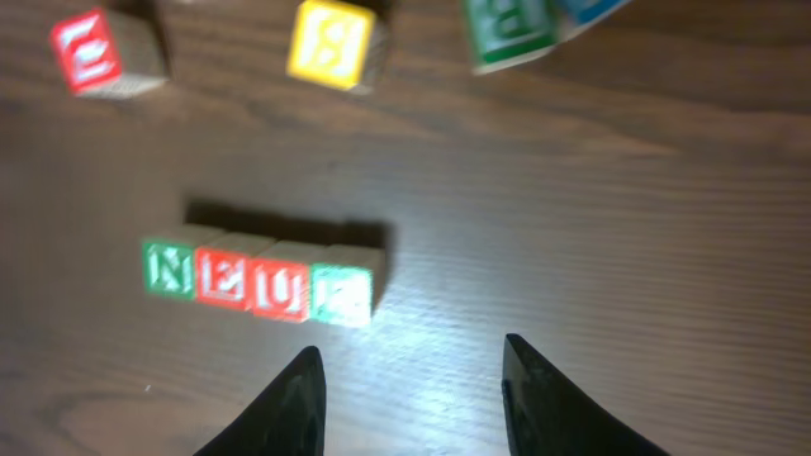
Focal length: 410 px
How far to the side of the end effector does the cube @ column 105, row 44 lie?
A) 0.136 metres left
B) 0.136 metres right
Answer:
A
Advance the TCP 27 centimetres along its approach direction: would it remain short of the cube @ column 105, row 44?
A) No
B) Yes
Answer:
A
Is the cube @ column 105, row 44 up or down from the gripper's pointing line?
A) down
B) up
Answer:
B
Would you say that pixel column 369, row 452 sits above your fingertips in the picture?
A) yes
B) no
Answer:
B
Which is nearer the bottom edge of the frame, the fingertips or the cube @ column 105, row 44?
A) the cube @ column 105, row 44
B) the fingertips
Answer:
B
